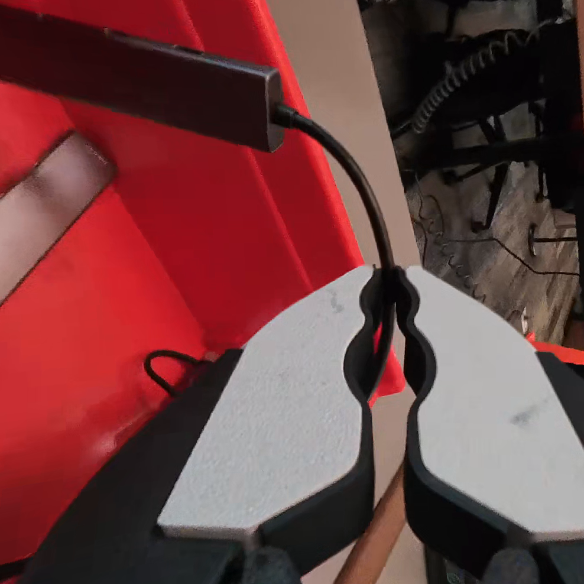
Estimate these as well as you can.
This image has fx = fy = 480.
### Which is at less depth: the spot at pixel x=434, y=69 or the spot at pixel x=130, y=424?
spot at pixel x=130, y=424

### From the camera's viewpoint, is the spot at pixel x=185, y=70 closer in than the spot at pixel x=147, y=382? Write 1 for yes and 0 for no.
1

### From the camera, how far is the spot at pixel x=520, y=119? Report lengths in inches. Just the number.
103.7

### I'd like the distance from the camera to the spot at pixel x=86, y=134. Report lengths in inches. Just the number.
8.2

### Need depth of the spot at pixel x=73, y=477 from the camera. Report lengths in inches. Just the number.
8.3

